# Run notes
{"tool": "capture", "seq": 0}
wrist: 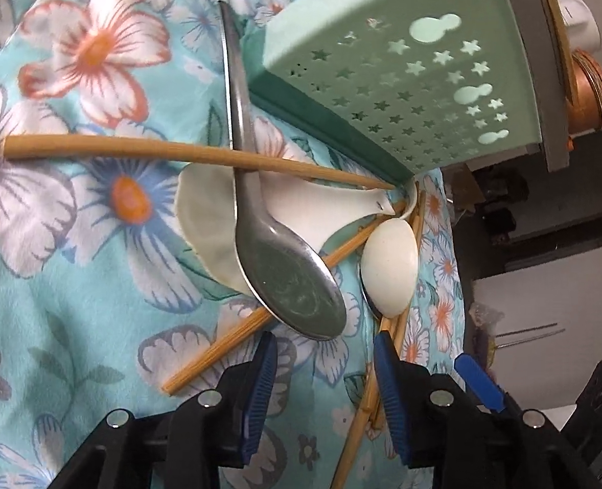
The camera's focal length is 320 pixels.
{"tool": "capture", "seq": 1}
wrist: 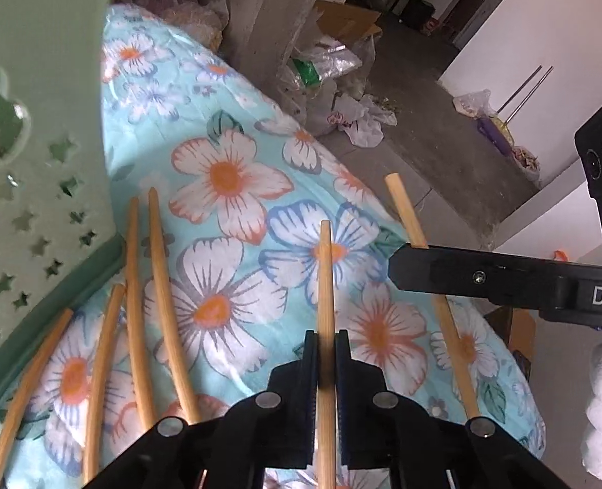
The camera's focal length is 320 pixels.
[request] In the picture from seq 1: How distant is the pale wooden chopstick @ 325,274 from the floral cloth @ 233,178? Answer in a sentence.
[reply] My estimate is 3 inches.
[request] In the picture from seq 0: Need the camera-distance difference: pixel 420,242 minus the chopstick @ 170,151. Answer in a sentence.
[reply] That's about 6 inches.
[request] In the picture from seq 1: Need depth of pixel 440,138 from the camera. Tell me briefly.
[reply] 59 inches, roughly.
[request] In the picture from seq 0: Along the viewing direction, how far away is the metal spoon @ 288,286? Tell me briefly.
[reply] About 5 inches.
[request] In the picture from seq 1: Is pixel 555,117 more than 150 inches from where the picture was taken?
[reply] no
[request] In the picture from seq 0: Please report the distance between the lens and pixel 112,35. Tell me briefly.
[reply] Estimated at 3 inches.
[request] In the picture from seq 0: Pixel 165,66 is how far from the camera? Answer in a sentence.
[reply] It's 4 inches away.
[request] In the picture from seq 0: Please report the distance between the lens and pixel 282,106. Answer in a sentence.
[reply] Pixel 282,106 sits about 7 inches away.
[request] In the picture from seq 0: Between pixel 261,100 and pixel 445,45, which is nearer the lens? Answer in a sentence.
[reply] It looks like pixel 445,45 is nearer.
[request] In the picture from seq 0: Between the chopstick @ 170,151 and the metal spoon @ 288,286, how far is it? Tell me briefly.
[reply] Approximately 3 inches.
